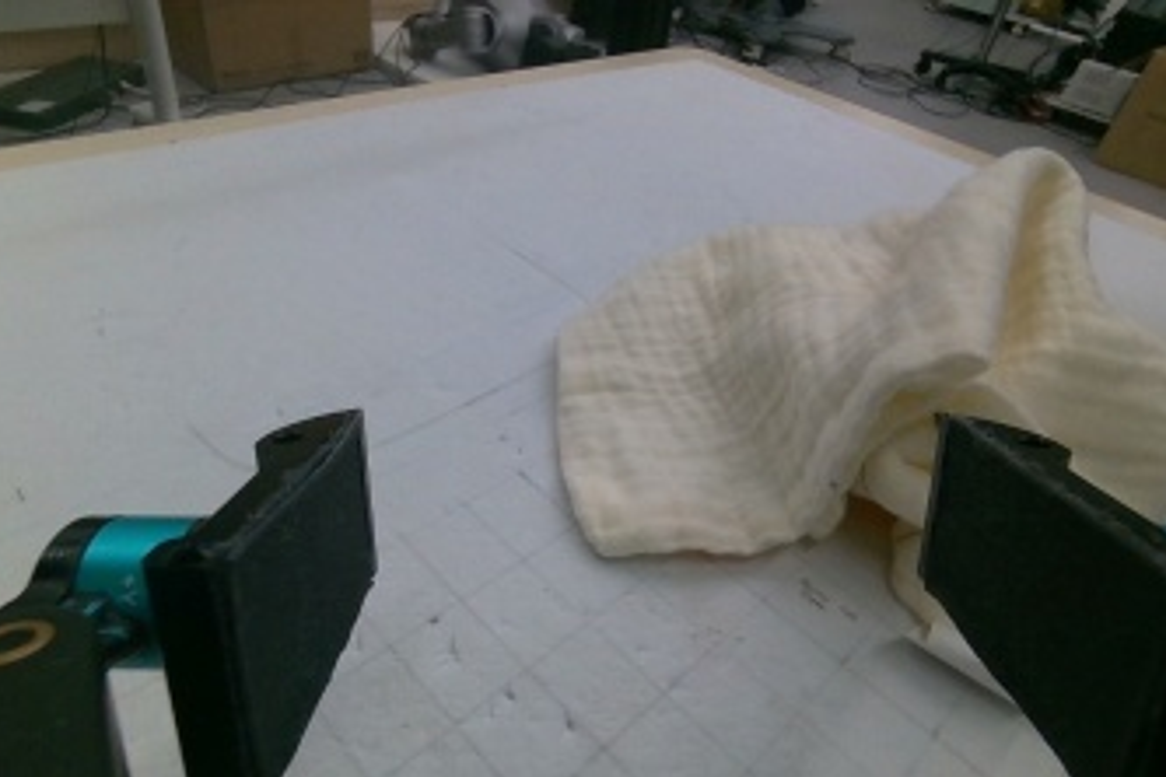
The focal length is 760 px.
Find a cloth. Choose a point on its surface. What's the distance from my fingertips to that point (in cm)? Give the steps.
Where the fingertips would meet: pixel (639, 470), depth ≈ 11.4 cm
Cloth: pixel (768, 362), depth ≈ 22.0 cm
Forward = object depth - fingertip depth = 22.0 - 11.4 = 10.6 cm
Right of the fingertips ≈ 4.6 cm
Down from the fingertips ≈ -2.4 cm
Straight-line distance = sqrt(forward^2 + right^2 + down^2) = sqrt(10.6^2 + 4.6^2 + (-2.4)^2) = 11.8 cm
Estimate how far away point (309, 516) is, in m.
0.081
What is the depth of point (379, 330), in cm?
26.0
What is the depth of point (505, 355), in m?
0.259
